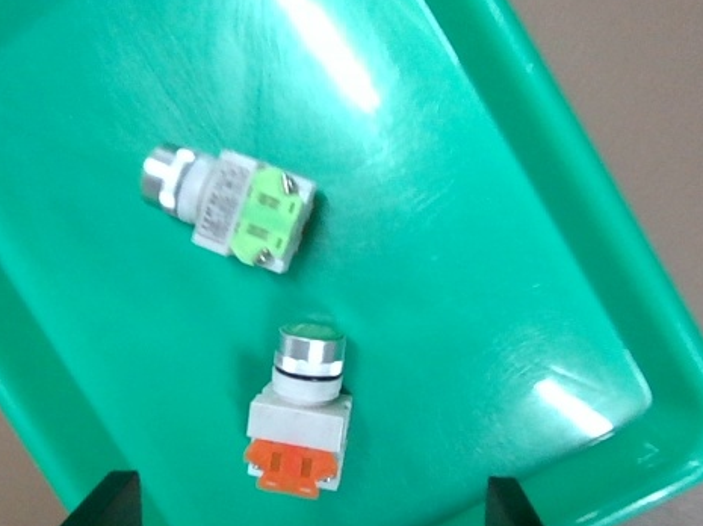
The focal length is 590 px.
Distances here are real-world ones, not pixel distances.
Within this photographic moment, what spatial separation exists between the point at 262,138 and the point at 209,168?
3.2 cm

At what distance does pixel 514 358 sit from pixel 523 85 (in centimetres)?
10.6

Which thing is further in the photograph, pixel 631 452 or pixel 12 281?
pixel 12 281

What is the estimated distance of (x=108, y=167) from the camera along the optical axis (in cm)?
25.0

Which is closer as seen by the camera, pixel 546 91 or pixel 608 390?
pixel 546 91

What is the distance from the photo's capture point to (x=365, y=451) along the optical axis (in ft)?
0.81

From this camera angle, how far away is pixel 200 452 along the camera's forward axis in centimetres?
25.6

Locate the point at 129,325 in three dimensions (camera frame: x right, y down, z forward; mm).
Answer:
(-97, 28, 254)

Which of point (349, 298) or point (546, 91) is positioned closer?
point (546, 91)

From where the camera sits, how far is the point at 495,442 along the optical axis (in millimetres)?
242

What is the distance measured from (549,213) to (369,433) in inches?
4.59

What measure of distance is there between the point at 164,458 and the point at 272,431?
0.07m

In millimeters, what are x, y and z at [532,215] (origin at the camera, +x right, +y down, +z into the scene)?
(72, -19, 233)

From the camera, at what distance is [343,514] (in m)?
0.25

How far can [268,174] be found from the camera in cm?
21.4

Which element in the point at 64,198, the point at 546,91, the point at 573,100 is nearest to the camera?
the point at 546,91

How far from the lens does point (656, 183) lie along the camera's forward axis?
0.748 feet

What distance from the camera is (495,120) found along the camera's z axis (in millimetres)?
230

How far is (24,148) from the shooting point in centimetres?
25.3

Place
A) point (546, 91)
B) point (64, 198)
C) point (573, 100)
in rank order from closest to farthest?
point (546, 91), point (573, 100), point (64, 198)

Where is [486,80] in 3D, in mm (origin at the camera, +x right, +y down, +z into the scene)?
(51, -69, 224)

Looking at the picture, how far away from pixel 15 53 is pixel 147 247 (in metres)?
0.10
